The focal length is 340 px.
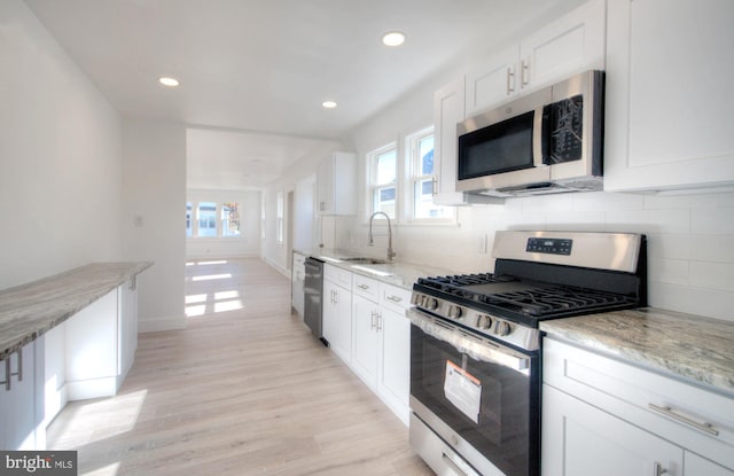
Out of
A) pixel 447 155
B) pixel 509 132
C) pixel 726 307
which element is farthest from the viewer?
pixel 447 155

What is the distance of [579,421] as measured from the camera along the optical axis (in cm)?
110

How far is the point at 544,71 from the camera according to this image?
1.63 m

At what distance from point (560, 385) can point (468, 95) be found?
1.64 m

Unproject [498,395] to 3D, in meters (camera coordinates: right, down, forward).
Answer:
(0.51, 0.61, 1.33)

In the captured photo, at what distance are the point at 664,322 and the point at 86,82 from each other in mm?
4161

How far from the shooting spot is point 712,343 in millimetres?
1021

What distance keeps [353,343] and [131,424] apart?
5.13 feet

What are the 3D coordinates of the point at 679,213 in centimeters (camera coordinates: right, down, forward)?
(127, -10, 140)

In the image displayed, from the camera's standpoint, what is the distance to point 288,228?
27.7ft

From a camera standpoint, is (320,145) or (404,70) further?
(320,145)

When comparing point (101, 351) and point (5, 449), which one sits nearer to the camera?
point (5, 449)

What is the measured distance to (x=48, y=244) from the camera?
2268 millimetres

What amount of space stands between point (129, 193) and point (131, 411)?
265cm

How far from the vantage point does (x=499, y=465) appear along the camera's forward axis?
131 cm

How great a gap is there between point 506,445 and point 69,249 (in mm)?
3126

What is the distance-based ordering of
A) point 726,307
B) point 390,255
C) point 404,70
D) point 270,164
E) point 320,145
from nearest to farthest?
point 726,307
point 404,70
point 390,255
point 320,145
point 270,164

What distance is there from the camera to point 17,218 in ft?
6.32

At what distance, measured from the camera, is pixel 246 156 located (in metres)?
6.37

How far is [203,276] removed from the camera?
8.01 metres

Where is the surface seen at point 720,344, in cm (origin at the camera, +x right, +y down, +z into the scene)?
(104, 31, 101)

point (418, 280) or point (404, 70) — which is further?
point (404, 70)

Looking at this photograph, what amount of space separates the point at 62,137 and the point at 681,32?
350 centimetres
